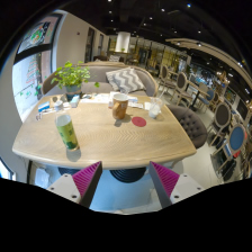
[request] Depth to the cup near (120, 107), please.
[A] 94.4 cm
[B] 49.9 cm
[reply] B
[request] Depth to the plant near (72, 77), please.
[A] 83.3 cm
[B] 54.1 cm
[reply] B
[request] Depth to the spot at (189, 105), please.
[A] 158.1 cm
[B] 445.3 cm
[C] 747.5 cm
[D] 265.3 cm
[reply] D
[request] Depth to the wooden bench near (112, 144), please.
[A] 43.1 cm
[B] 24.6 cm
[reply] A
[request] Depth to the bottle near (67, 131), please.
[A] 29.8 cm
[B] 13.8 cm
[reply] A
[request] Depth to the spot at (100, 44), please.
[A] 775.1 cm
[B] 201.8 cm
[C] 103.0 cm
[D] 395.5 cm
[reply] D
